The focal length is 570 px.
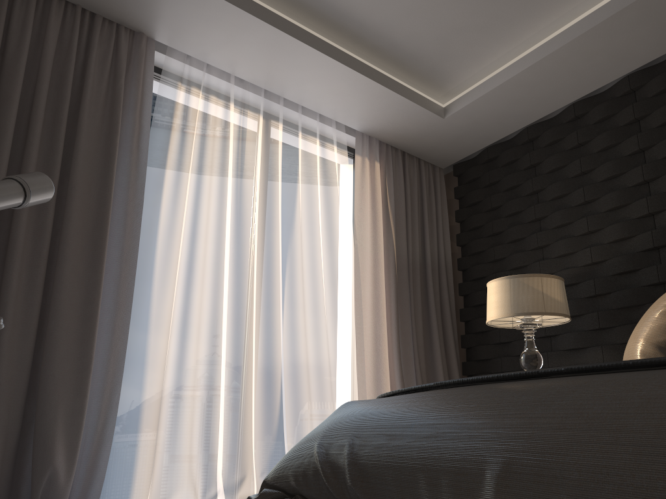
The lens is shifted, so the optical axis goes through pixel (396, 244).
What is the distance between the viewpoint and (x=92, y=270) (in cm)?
255

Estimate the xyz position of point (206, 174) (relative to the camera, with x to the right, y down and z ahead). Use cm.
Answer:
(-105, -39, 319)

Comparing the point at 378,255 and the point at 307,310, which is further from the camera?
the point at 378,255

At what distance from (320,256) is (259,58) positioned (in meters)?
1.24

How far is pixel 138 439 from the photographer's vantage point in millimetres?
2643

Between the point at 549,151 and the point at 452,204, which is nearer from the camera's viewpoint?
the point at 549,151

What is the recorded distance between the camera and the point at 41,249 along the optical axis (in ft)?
8.02

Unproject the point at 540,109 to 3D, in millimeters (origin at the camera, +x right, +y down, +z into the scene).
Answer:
(984, -913, 3884)

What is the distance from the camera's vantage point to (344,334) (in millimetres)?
3687

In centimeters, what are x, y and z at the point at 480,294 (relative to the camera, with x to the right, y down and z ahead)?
(62, 37, 420)

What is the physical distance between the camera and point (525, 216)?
3992 millimetres

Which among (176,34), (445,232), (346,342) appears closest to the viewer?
(176,34)

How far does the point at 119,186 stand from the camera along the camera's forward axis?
110 inches

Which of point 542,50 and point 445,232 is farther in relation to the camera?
point 445,232

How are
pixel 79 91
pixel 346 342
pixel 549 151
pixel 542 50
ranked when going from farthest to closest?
pixel 549 151
pixel 346 342
pixel 542 50
pixel 79 91

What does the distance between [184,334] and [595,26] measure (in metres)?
2.70

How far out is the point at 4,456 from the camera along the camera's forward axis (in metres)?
2.15

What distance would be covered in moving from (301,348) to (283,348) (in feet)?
0.45

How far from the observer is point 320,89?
142 inches

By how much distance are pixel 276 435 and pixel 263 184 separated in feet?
4.86

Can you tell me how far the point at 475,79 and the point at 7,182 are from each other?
2.81 meters

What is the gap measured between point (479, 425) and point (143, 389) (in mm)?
2128

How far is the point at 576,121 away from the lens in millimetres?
3795
